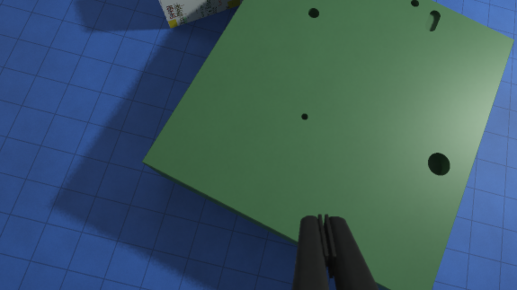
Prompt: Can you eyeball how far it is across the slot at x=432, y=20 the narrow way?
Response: 0.008 metres.

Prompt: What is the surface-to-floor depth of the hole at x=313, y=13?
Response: 0.007 metres.

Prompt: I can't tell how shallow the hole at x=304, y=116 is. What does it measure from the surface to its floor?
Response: 0.005 metres.

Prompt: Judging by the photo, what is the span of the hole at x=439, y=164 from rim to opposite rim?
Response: 0.015 metres.

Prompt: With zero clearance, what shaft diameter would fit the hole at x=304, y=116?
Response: 0.004 metres.

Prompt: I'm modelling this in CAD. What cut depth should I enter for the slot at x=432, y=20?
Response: 0.004 metres.

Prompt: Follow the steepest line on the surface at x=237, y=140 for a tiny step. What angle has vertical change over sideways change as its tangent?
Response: 0 degrees.

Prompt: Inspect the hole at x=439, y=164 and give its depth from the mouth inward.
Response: 0.010 metres.

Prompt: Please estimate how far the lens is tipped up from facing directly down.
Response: 13 degrees.

